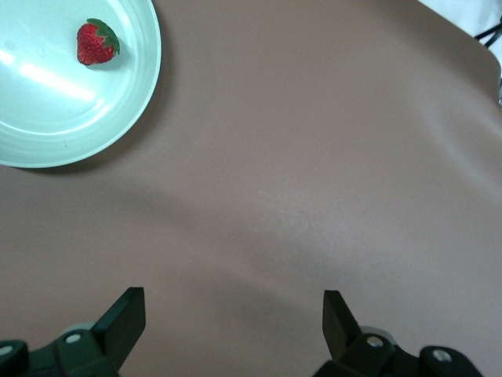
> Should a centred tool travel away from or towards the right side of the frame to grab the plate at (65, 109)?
away from
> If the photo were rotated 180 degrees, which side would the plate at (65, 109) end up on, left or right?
right
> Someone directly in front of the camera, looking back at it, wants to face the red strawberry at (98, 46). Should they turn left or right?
right
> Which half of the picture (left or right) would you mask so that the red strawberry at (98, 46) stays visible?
right
